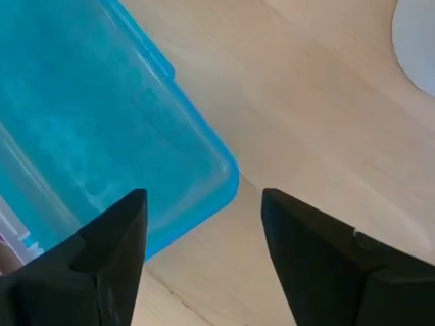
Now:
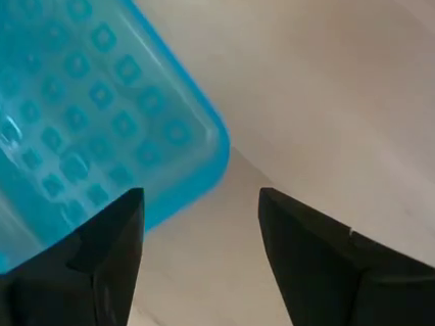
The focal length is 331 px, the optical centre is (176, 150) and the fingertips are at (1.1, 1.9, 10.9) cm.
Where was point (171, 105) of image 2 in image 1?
[195, 144]
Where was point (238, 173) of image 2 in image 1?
[246, 196]
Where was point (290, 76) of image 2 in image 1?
[282, 124]
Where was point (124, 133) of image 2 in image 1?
[161, 163]
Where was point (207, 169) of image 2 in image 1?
[223, 192]
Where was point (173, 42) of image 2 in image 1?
[197, 99]
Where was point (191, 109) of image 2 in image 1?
[210, 147]
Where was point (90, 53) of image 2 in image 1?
[139, 108]
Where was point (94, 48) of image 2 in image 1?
[142, 104]
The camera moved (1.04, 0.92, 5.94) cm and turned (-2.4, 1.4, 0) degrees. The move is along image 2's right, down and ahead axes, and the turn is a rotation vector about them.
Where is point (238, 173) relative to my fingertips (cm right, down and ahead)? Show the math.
Same point in image 1: (246, 196)
Lens distortion: small
Without the rotation = (246, 196) rotated by (2.4, -1.4, 0) degrees = (237, 182)
Disparity in y = 182 - 173 = 9 px, too small to triangulate
Estimated depth ≈ 16.0 cm
Right of the camera = (x - centre x) × depth / focal length = (238 - 176) × 16.0 / 331 = 3.0 cm
Down from the camera = (y - centre y) × depth / focal length = (173 - 150) × 16.0 / 331 = 1.1 cm
From the fingertips = (right, down, depth) - fingertips = (3.0, 1.1, 16.0) - (1.1, 1.9, 10.9) = (1.9, -0.8, 5.1) cm
Would the fingertips close on that exact spot? no
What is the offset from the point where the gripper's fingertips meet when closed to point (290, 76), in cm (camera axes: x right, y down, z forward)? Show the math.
Same point in image 1: (282, 124)
Lens distortion: small
Without the rotation = (282, 124) rotated by (2.4, -1.4, 0) degrees = (274, 110)
Disparity in y = 110 - 76 = 34 px
Pixels from centre = 110 - 150 = -40 px
Depth = (focal length × move down - pixels from centre × move ahead) / disparity = (331 × 0.92 - (-40) × 5.94) / 34 = (304.52 - (-237.6)) / 34 = 542.12 / 34 = 15.9 cm
Right of the camera = (x - centre x) × depth / focal length = (290 - 176) × 15.9 / 331 = 5.5 cm
Down from the camera = (y - centre y) × depth / focal length = (76 - 150) × 15.9 / 331 = -3.6 cm
From the fingertips = (right, down, depth) - fingertips = (5.5, -3.6, 15.9) - (1.1, 1.9, 10.9) = (4.4, -5.5, 5.0) cm
Would the fingertips close on that exact spot? no
